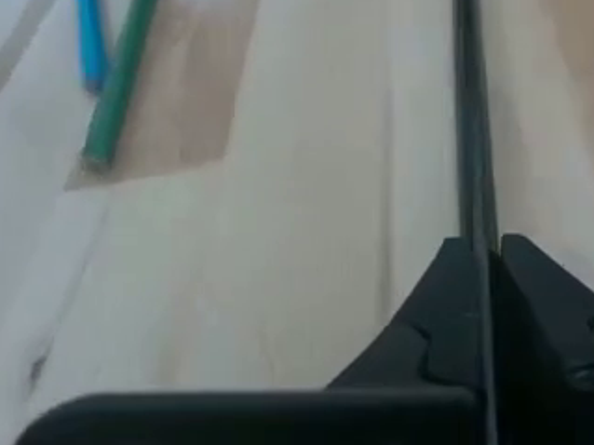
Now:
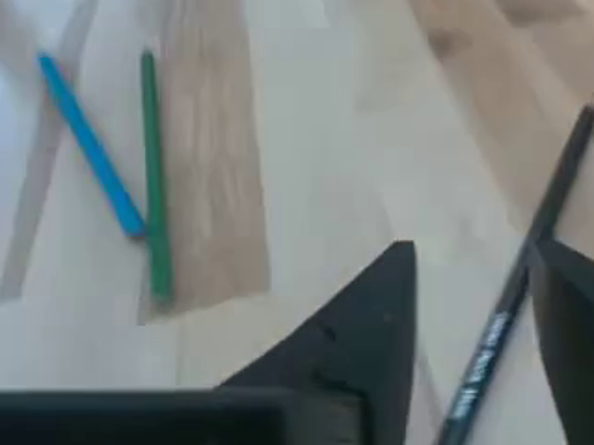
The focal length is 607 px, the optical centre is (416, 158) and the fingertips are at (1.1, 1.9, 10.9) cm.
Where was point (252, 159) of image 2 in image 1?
[249, 9]
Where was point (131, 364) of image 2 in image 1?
[45, 238]
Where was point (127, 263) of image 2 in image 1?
[78, 115]
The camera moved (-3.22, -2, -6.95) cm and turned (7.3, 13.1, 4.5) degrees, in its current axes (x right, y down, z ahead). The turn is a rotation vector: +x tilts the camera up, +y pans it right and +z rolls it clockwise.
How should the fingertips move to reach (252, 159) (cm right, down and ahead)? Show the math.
In image 1: (249, 9)
Lens distortion: small
Without the rotation = (249, 9) rotated by (-7.3, -13.1, -4.5) degrees = (83, 99)
Disparity in x = 83 − 252 = -169 px
Pixels from centre = 83 − 416 = -333 px
Depth = (focal length × move right − pixels from centre × move ahead) ÷ disparity = (607 × (-3.22) − (-333) × (-6.95)) ÷ (-169) = (-1954.54 − 2314.35) ÷ (-169) = -4268.89 ÷ (-169) = 25.3 cm
Right of the camera = (x − centre x) × depth ÷ focal length = (252 − 416) × 25.3 ÷ 607 = -6.8 cm
Down from the camera = (y − centre y) × depth ÷ focal length = (159 − 158) × 25.3 ÷ 607 = 0.0 cm
From the fingertips = (right, down, depth) − fingertips = (-6.8, 0.0, 25.3) − (1.1, 1.9, 10.9) = (-7.9, -1.9, 14.4) cm
Would the fingertips close on that exact spot? no
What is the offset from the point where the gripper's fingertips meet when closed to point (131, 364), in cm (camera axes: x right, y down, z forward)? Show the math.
In image 1: (45, 238)
Lens distortion: small
Without the rotation = (45, 238) rotated by (-7.3, -13.1, -4.5) degrees = (-185, 386)
Disparity in x = -185 − 131 = -316 px
Pixels from centre = -185 − 416 = -601 px
Depth = (focal length × move right − pixels from centre × move ahead) ÷ disparity = (607 × (-3.22) − (-601) × (-6.95)) ÷ (-316) = (-1954.54 − 4176.95) ÷ (-316) = -6131.49 ÷ (-316) = 19.4 cm
Right of the camera = (x − centre x) × depth ÷ focal length = (131 − 416) × 19.4 ÷ 607 = -9.1 cm
Down from the camera = (y − centre y) × depth ÷ focal length = (364 − 158) × 19.4 ÷ 607 = 6.6 cm
From the fingertips = (right, down, depth) − fingertips = (-9.1, 6.6, 19.4) − (1.1, 1.9, 10.9) = (-10.2, 4.7, 8.5) cm
Would the fingertips close on that exact spot? no
